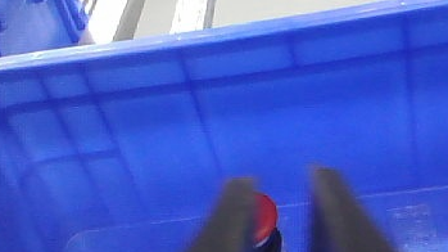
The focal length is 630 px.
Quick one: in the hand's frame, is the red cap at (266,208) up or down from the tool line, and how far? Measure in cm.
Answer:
15 cm down
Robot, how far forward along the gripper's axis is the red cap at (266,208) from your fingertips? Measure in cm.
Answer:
23 cm
